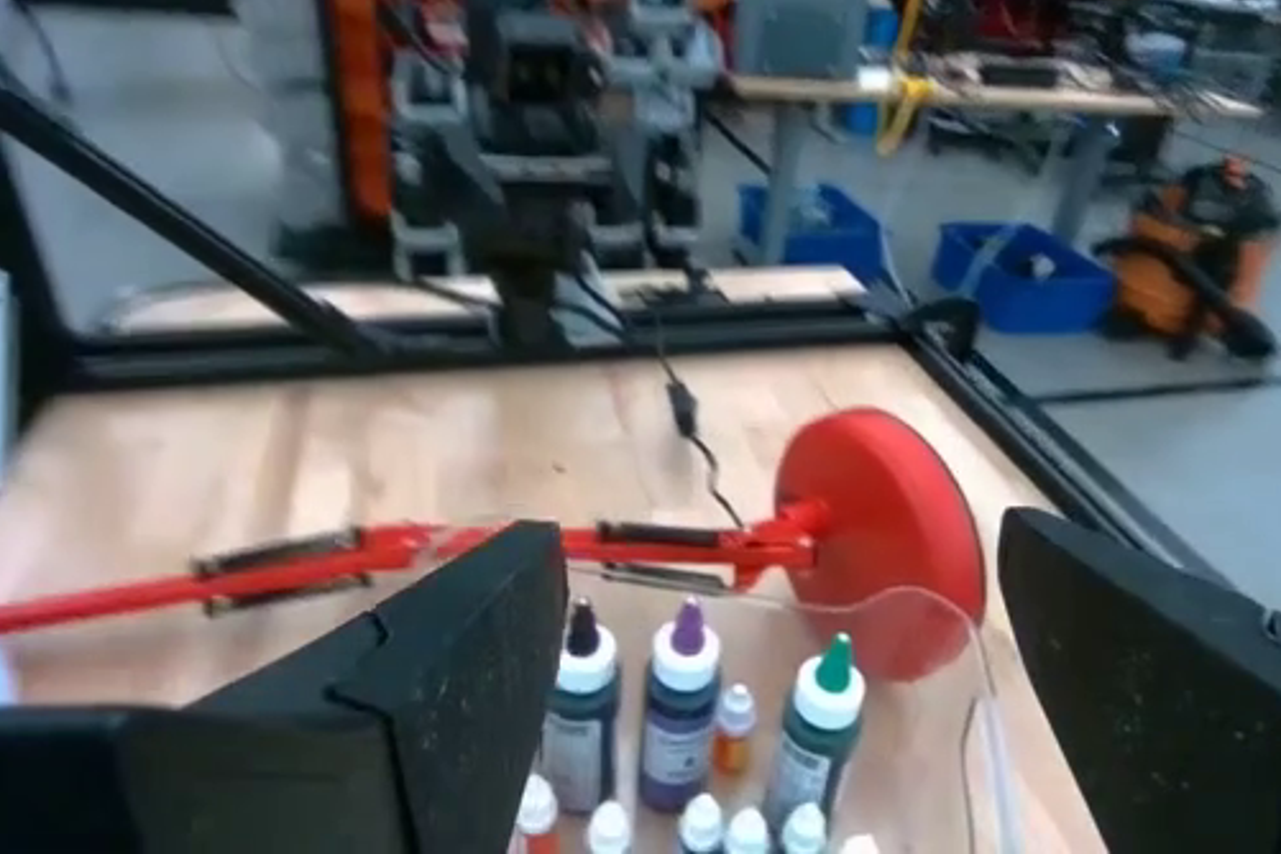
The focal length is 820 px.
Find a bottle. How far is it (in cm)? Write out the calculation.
Location: (683, 671)
Endpoints: (644, 702), (713, 709)
Apparent size = sqrt((713 - 644)^2 + (709 - 702)^2) = 69 px
True size: about 3.0 cm
Depth = focal length * true size / apparent size = 820 * 3.0 / 69 = 35.7 cm
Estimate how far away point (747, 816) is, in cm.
35.1
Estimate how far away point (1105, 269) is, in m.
3.02
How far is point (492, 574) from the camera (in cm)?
8.1
